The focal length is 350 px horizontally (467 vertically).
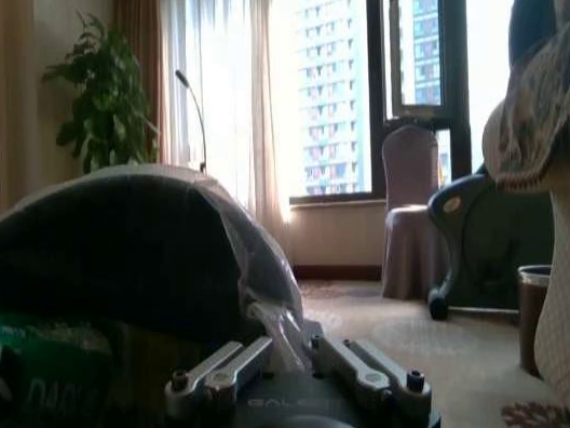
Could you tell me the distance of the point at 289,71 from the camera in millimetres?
3127

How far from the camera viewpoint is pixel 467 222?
1.827 m

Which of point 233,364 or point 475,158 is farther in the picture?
point 475,158

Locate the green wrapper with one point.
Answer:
(21, 378)

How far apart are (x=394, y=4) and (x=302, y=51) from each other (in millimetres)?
809

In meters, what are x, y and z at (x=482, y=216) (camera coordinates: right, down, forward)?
(0.979, 0.011, 1.805)

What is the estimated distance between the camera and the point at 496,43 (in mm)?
2635

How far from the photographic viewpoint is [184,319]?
221 mm

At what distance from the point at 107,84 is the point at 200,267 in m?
2.806

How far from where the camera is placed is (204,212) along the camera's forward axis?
22.5 cm

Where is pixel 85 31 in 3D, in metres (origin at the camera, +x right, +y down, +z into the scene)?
(-1.655, -1.132, 2.830)

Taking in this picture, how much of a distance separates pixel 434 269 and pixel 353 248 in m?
0.767

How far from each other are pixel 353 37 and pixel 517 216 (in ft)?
5.664

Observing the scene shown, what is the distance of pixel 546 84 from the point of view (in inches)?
20.96

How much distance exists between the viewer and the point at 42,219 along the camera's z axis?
0.210m

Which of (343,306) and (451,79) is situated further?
(451,79)

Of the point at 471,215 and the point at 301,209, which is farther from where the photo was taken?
the point at 301,209

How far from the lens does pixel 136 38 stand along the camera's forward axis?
3351 millimetres
